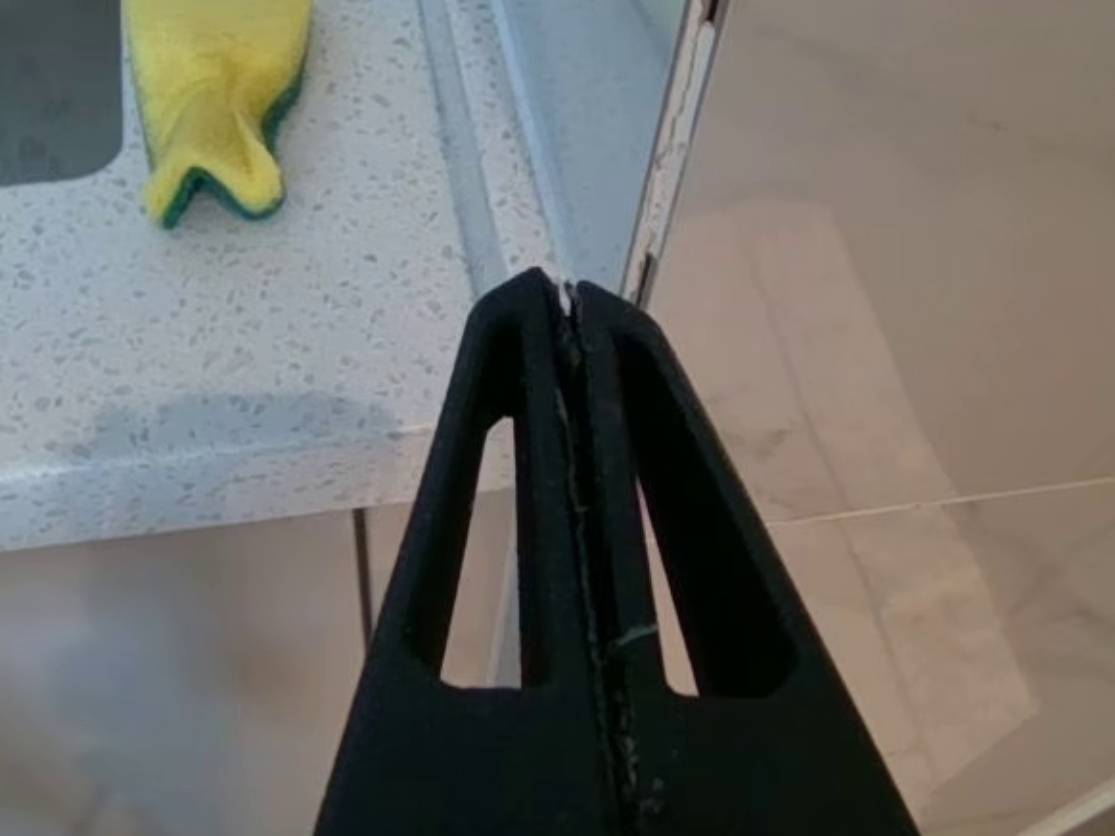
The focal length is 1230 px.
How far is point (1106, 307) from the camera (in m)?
0.27
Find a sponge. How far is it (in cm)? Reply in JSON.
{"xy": [215, 18], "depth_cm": 38.5}
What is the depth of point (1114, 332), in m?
0.28
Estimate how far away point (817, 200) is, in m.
0.23
